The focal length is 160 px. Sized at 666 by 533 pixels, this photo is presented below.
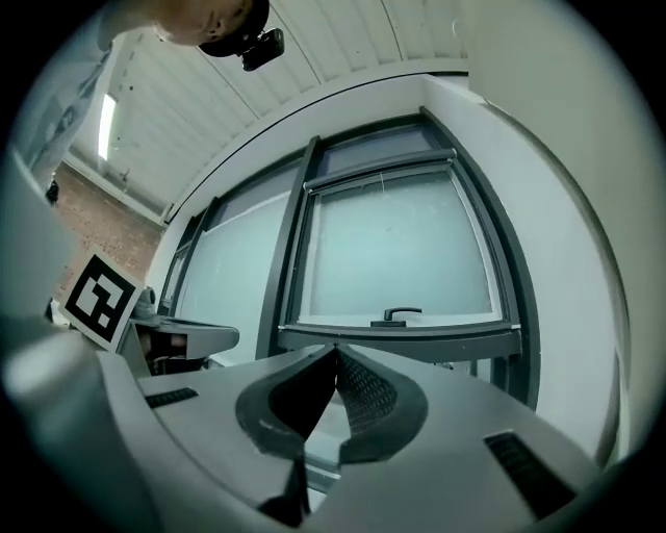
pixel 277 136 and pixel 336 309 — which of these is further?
pixel 277 136

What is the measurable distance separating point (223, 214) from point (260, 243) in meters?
1.104

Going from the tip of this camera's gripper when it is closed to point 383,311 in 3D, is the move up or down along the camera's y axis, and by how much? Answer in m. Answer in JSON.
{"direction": "down", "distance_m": 0.108}

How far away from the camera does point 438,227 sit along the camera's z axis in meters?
0.564

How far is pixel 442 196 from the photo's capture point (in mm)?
602

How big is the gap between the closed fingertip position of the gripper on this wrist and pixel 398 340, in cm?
41.7

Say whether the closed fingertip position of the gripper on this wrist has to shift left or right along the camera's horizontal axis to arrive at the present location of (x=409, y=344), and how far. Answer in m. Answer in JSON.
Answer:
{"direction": "right", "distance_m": 0.227}

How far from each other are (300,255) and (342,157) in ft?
2.866

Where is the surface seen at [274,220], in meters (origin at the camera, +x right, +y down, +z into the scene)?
(-0.411, -0.319, 1.002)

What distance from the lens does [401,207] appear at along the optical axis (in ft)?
2.192

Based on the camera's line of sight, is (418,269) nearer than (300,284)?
Yes

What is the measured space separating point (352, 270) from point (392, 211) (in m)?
0.332

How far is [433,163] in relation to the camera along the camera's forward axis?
608 mm

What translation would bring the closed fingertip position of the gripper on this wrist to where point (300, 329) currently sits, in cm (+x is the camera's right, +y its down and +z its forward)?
(-12.4, 18.2, 45.6)

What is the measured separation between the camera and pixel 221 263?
3.677ft

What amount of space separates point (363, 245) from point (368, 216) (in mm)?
161

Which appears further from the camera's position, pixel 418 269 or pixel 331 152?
pixel 331 152

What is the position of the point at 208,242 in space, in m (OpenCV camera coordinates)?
(-1.381, -0.275, 1.437)

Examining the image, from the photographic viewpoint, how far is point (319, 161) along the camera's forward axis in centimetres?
107.8

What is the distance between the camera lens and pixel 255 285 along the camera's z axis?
0.843m

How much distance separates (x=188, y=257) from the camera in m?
1.430

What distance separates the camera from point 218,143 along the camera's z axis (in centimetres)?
131.3

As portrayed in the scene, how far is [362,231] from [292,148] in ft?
3.972

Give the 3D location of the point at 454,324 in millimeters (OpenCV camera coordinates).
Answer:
(382, 183, 416)

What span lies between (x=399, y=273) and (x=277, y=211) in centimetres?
89.3

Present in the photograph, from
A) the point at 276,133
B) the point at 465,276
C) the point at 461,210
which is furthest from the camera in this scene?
the point at 276,133

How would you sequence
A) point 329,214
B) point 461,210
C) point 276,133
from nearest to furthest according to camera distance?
point 461,210
point 329,214
point 276,133
